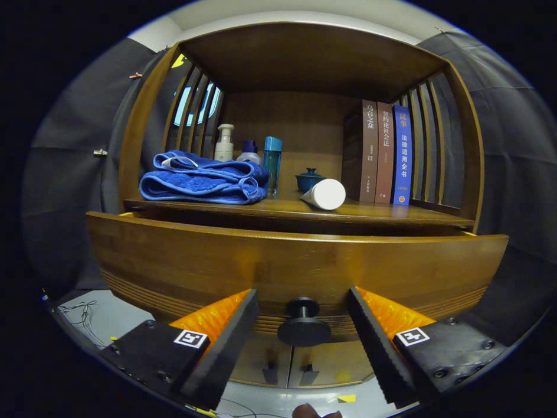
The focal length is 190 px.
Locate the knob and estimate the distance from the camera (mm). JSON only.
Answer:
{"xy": [304, 325], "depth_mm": 109}

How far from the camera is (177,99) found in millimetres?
291

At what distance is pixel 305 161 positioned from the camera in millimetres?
521

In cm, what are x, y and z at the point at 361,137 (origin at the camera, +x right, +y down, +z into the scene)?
(17.0, -17.7, 35.6)

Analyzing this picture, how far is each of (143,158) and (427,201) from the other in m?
1.217

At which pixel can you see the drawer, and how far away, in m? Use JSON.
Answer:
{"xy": [298, 263], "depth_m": 0.139}

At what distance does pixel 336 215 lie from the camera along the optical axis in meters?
0.192

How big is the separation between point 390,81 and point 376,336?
562 millimetres

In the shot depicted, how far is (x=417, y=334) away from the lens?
0.169 ft

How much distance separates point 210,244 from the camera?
14.4 cm

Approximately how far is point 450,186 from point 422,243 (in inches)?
31.88

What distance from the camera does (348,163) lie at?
446 mm

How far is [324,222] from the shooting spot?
0.198m

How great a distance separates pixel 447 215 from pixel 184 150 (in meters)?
0.540

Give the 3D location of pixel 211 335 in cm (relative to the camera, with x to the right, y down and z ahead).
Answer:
(-3.9, 7.6, 7.8)

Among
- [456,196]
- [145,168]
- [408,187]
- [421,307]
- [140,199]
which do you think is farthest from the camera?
[145,168]

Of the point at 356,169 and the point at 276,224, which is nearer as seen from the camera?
the point at 276,224

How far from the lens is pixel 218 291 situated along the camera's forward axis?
0.150m

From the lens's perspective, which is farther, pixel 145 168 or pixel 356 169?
pixel 145 168
